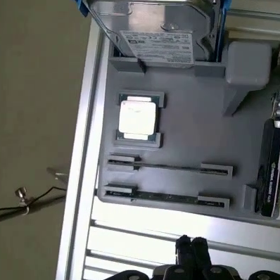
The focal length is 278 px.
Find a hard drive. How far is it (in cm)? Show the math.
Position in the image: (157, 45)
Edges: (105, 33), (220, 33)
Apparent size = 220 − 105 = 115 px
True size ≈ 10.2 cm
Depth = focal length × true size / apparent size = 278 × 10.2 / 115 = 24.7 cm
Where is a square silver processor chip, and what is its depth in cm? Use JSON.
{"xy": [136, 118], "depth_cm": 31.7}
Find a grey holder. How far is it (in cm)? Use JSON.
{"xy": [184, 134], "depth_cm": 32.4}
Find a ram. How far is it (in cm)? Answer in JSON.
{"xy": [164, 197], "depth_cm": 32.7}
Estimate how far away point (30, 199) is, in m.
0.566
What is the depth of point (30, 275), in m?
1.283
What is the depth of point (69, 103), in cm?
123.7
